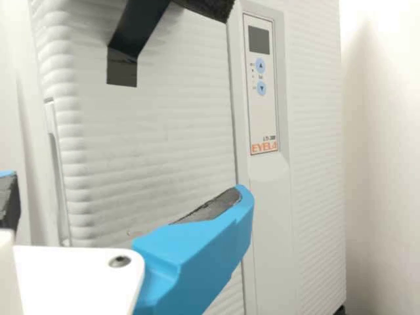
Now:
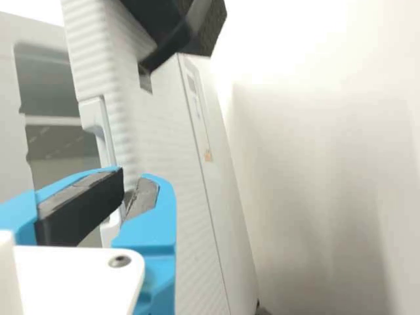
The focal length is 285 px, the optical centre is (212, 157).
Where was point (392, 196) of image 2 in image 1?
out of view
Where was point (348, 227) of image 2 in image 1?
out of view
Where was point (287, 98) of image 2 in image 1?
out of view
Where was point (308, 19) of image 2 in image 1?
out of view
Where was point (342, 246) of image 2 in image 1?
out of view
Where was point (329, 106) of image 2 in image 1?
out of view
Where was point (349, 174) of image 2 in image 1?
out of view
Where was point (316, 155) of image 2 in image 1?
out of view
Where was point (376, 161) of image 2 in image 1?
out of view
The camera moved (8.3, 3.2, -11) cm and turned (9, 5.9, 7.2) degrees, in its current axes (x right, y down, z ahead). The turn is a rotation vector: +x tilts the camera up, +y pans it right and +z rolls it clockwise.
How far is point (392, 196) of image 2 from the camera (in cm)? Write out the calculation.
In image 1: out of view, so can't triangulate
Depth by eye ≈ 36.5 cm
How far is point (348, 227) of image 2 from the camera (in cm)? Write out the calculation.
In image 1: out of view, so can't triangulate
Depth by eye ≈ 39.6 cm
